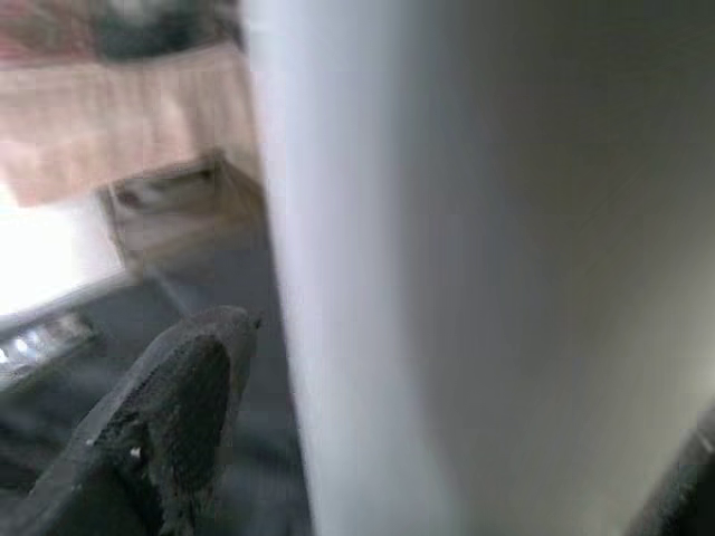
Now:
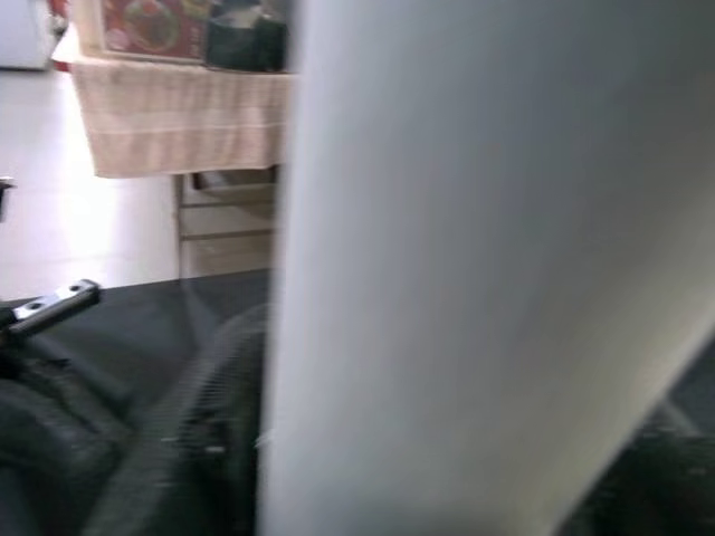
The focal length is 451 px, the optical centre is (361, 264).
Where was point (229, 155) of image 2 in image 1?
[151, 153]
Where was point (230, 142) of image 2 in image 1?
[149, 139]
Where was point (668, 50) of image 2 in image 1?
out of view
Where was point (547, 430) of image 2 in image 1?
out of view
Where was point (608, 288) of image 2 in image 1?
out of view
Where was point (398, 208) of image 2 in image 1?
out of view
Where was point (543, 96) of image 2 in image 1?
out of view
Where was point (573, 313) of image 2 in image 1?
out of view
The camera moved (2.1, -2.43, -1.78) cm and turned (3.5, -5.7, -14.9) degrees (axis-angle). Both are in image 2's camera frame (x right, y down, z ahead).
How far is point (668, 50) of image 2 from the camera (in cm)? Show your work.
Match in image 1: out of view, so can't triangulate
Depth by eye ≈ 3.7 cm
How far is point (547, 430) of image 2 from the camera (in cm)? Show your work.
Match in image 1: out of view, so can't triangulate
Depth by eye ≈ 5.5 cm
